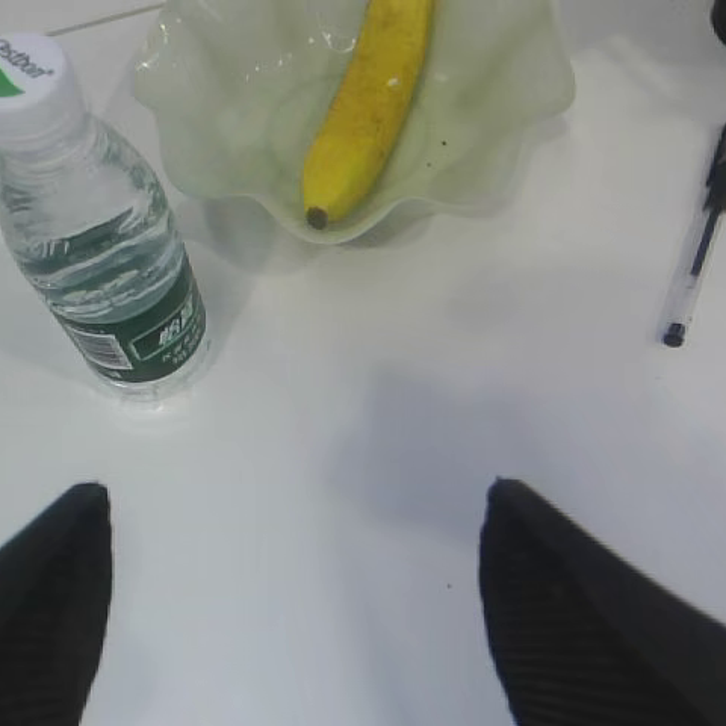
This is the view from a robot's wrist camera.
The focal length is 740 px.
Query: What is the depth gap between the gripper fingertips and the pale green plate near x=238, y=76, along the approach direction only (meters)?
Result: 0.353
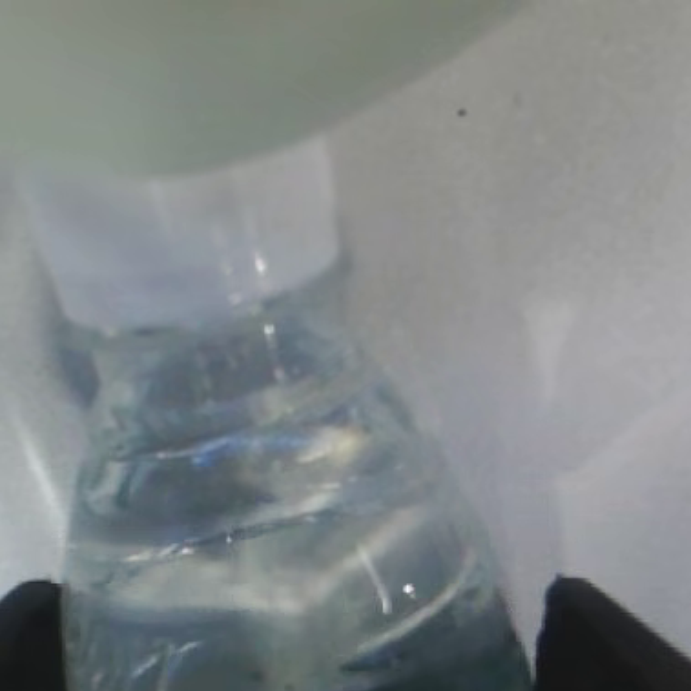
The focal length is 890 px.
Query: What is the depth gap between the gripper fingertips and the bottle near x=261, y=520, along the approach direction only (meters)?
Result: 0.014
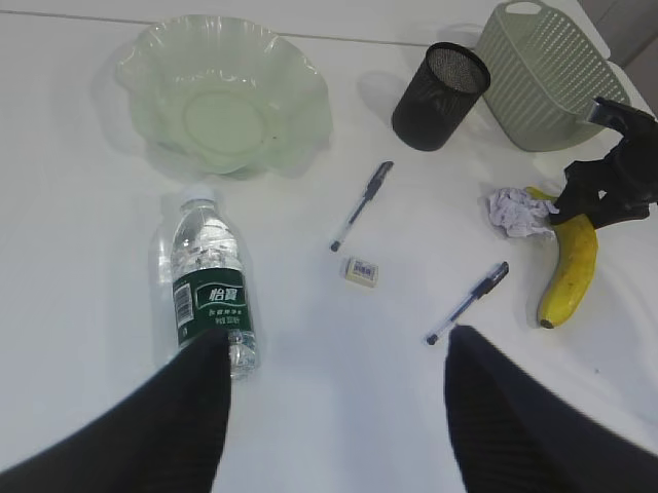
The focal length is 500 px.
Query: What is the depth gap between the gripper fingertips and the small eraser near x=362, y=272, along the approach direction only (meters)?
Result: 0.360
